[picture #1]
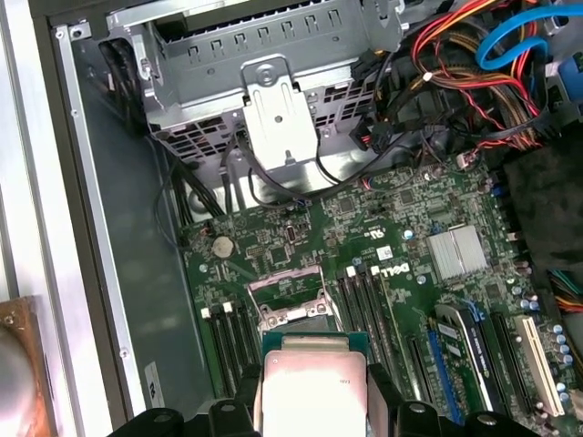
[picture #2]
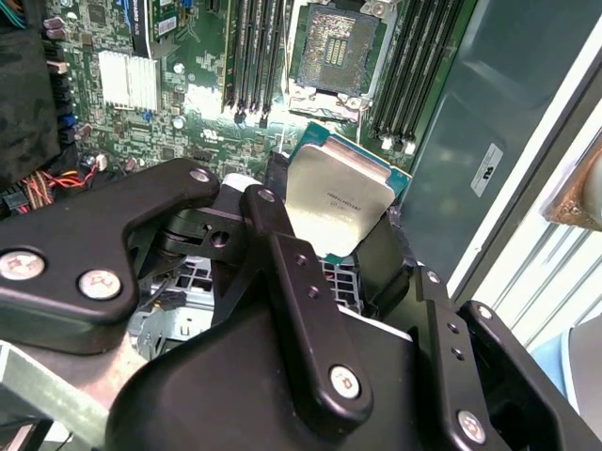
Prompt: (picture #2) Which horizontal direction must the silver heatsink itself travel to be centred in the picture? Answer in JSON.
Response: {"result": "right"}

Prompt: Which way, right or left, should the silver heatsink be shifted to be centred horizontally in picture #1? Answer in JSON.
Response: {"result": "left"}

